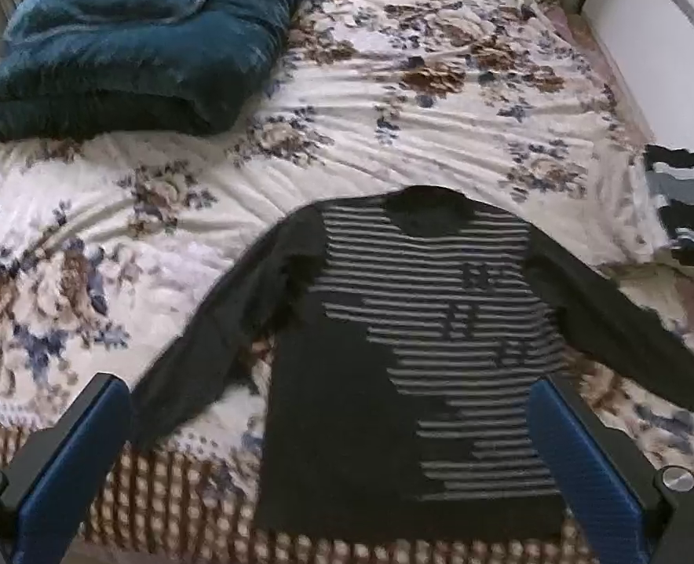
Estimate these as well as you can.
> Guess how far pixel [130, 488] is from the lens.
Around 25.0 in
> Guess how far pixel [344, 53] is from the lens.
Around 45.7 in
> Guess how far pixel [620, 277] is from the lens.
Around 33.7 in
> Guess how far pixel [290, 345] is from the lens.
Around 30.4 in
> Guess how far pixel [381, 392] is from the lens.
Around 29.0 in
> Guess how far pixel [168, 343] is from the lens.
Around 30.2 in
